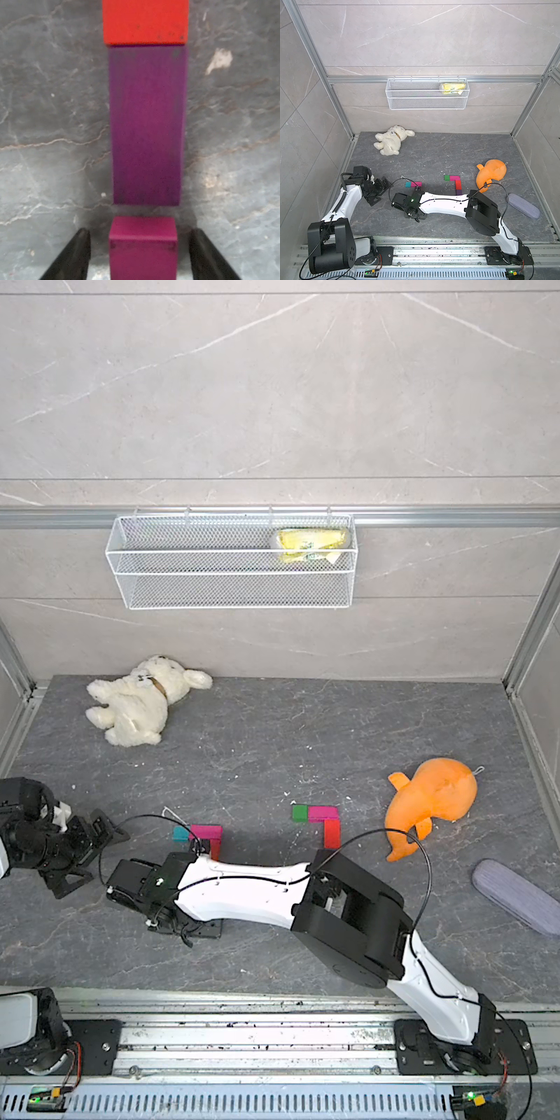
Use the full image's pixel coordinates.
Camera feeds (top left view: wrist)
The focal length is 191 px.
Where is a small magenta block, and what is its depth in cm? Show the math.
Location: (142, 255)
Opposite edges: (109, 255), (177, 256)
Size in the image = √((177 − 109)² + (256 − 255)²) = 68 px
True size ≈ 2.9 cm
Depth = focal length × true size / size in the image = 191 × 2.9 / 68 = 8.1 cm
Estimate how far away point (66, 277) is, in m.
0.07
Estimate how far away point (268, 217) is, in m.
0.09
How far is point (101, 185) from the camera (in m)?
0.09
